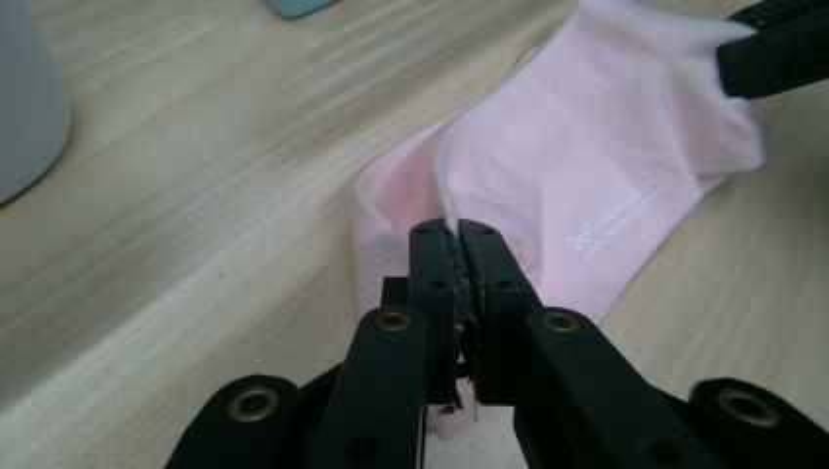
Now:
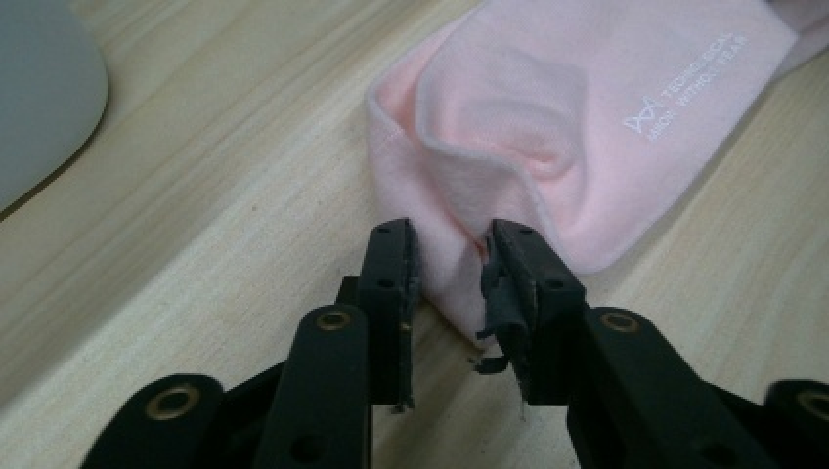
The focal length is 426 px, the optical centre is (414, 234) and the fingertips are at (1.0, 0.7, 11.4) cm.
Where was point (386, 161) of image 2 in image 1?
[372, 253]
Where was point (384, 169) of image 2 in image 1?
[370, 260]
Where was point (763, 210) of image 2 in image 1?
[658, 317]
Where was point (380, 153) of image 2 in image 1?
[366, 245]
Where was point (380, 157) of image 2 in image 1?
[366, 249]
